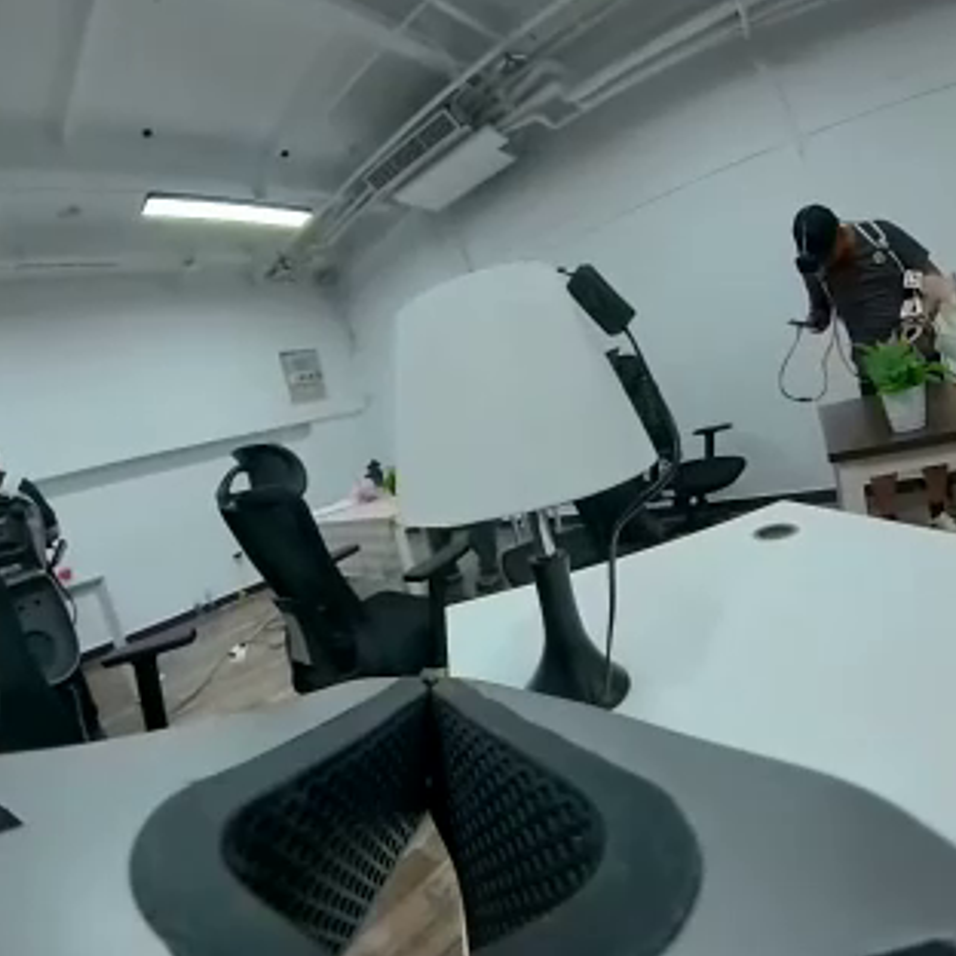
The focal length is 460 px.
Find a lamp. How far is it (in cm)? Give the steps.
Location: (519, 418)
Endpoints: (399, 485), (611, 485)
Size in pixels = 611 − 399 = 212 px
Real size ≈ 15.2 cm
Depth = focal length × real size ÷ size in pixels = 460 × 15.2 ÷ 212 = 33.0 cm
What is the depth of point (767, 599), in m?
0.432
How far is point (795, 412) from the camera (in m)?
2.449
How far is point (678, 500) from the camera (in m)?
2.403
